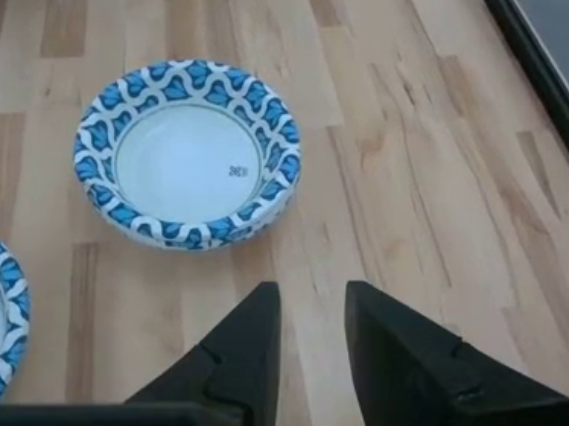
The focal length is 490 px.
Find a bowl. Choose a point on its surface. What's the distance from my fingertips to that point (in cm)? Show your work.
Where the fingertips would meet: pixel (312, 297), depth ≈ 10.9 cm
Bowl: pixel (187, 142), depth ≈ 45.7 cm
Forward = object depth − fingertip depth = 45.7 − 10.9 = 34.8 cm
Right of the fingertips ≈ -8.1 cm
Down from the fingertips ≈ -8.5 cm
Total distance = √(forward² + right² + down²) = √(34.8² + (-8.1)² + (-8.5)²) = 36.7 cm
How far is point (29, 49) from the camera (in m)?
0.525
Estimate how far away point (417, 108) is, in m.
0.519
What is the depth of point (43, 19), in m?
0.549
